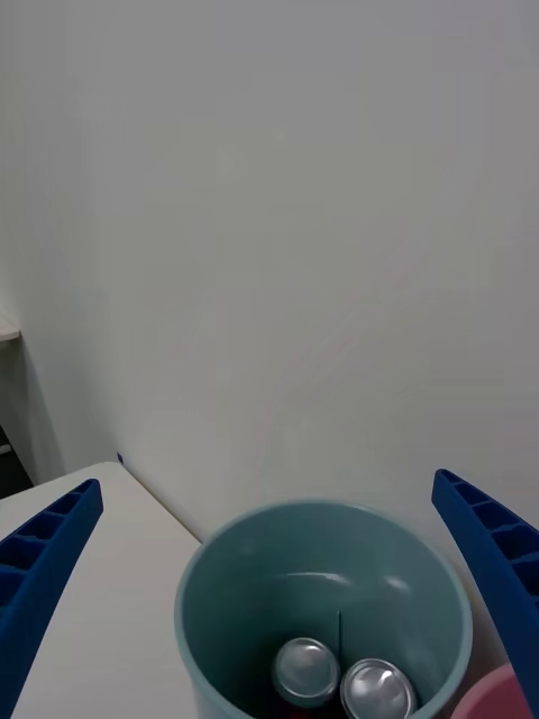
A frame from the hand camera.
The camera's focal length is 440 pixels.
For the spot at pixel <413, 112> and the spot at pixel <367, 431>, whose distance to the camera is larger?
The spot at pixel <367, 431>.
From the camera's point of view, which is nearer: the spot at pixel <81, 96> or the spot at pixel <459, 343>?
The spot at pixel <459, 343>.
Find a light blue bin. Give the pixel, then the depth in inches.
<323, 584>, 13 inches
